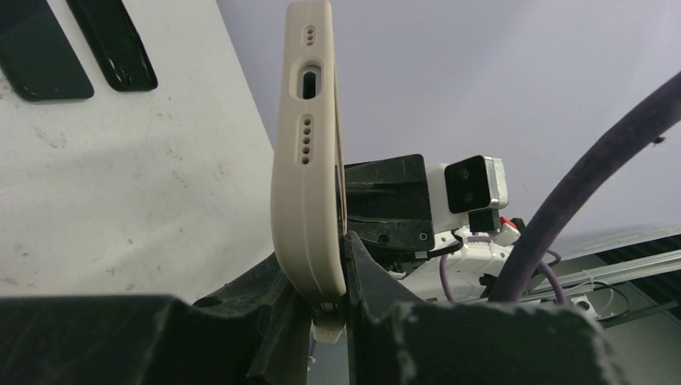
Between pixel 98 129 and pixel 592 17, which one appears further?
pixel 592 17

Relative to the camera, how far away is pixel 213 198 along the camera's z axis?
499 millimetres

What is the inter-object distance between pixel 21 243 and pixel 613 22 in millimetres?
1017

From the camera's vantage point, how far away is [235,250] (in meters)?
0.516

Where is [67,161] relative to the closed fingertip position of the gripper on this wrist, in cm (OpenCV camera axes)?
(-23.0, -4.8, 14.9)

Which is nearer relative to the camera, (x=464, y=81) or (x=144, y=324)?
(x=144, y=324)

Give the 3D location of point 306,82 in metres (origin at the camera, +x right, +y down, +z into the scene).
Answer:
(-0.008, -0.029, 0.087)

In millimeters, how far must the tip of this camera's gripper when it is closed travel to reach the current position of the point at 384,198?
124

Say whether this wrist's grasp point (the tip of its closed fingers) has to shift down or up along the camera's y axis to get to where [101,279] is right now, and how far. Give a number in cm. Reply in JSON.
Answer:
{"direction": "down", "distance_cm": 5.5}

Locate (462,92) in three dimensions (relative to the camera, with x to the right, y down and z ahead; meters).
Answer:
(0.278, -0.235, 0.778)

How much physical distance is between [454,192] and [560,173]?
2.256ft

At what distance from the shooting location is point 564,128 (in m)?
0.788

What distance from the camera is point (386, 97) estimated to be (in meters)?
0.790

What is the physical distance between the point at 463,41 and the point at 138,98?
651mm

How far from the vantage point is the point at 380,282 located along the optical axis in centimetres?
8.7

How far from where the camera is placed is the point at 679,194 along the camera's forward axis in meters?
0.835

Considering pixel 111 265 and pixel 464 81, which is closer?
pixel 111 265

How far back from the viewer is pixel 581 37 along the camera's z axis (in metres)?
0.734

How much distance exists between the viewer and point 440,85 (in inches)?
30.55

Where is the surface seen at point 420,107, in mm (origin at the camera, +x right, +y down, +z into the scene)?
(186, -205, 790)

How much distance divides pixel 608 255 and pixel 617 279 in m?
0.157

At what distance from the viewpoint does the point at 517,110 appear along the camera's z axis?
2.570 ft

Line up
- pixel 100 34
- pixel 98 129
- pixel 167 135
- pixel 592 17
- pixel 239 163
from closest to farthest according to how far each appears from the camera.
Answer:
1. pixel 98 129
2. pixel 100 34
3. pixel 167 135
4. pixel 239 163
5. pixel 592 17

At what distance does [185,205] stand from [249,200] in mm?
176

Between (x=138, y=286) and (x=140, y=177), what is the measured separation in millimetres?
118

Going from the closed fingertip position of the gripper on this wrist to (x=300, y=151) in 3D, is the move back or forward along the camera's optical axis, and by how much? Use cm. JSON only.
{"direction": "back", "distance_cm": 7.3}

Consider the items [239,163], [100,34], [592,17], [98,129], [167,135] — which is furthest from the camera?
[592,17]
